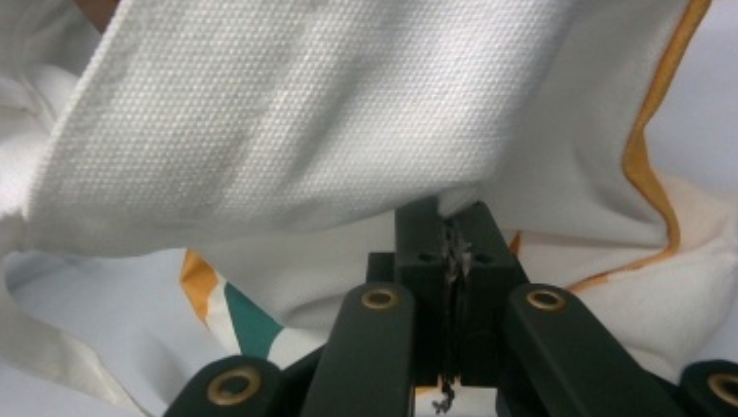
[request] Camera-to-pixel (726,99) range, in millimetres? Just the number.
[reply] 246
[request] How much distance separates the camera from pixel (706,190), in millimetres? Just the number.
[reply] 208
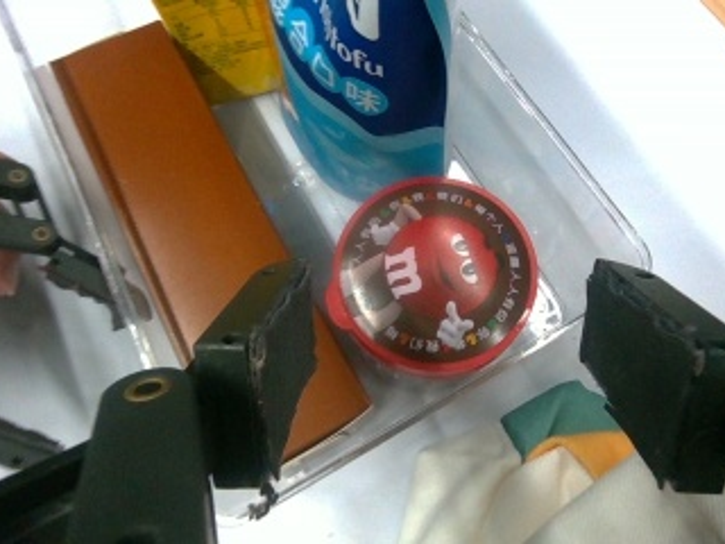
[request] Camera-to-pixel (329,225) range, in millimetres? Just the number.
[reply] 246
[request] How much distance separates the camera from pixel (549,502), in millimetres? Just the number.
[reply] 159
